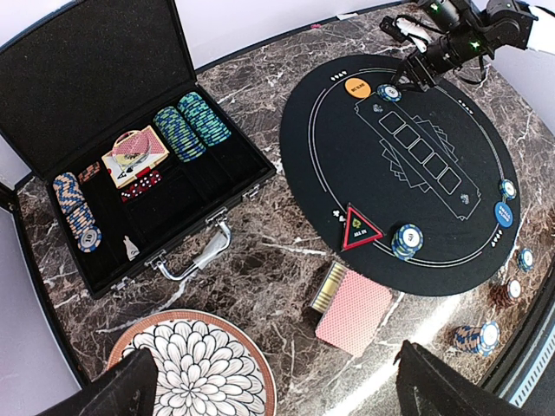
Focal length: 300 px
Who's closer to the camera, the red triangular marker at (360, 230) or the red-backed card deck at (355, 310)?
the red-backed card deck
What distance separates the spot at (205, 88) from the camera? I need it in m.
0.481 metres
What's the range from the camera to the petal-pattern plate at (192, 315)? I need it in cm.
31.9 centimetres
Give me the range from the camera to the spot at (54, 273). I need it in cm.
35.2 centimetres
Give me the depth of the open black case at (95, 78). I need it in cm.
33.4 centimetres
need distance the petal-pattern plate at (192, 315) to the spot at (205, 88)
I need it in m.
0.370 metres
